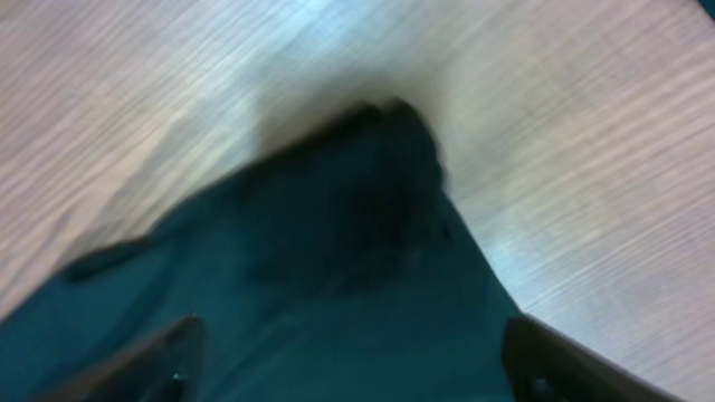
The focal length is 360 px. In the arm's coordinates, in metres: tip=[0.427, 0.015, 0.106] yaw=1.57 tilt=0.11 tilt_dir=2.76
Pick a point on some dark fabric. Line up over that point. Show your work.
Dark fabric: pixel (318, 257)
Where the gripper would land: (346, 199)
Error right in the image ≈ -0.016 m
Error up in the image ≈ -0.036 m
Image right, in the arm's axes = (cos(yaw), sin(yaw)) = (cos(1.57), sin(1.57)) = (0.001, 1.000)
Image up, in the arm's axes = (-sin(yaw), cos(yaw)) = (-1.000, 0.001)
Move = error right · image right + error up · image up = -0.016 · (0.001, 1.000) + (-0.036) · (-1.000, 0.001) = (0.036, -0.016) m
New position = tip + move = (0.427, 0.015) + (0.036, -0.016) = (0.463, -0.001) m
Length of the move = √(0.036² + (-0.016)²) = 0.039 m
Already lined up (within 0.02 m)? 0.039 ≥ 0.02, so no
